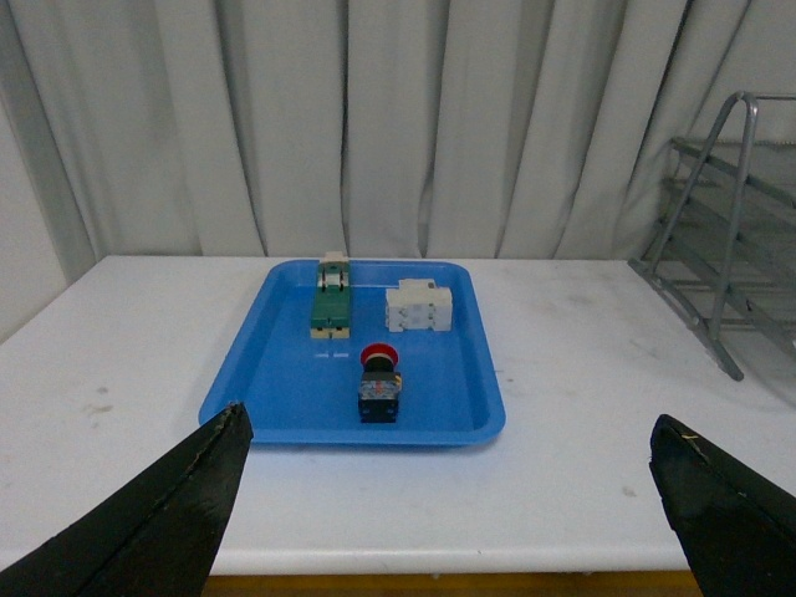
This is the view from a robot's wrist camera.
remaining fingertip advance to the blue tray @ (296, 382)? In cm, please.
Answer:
33.0 centimeters.
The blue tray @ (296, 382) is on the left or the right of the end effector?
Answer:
Left.
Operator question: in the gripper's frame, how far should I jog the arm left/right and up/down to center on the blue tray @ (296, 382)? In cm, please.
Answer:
11.3 centimeters to the left and 25.7 centimeters down.
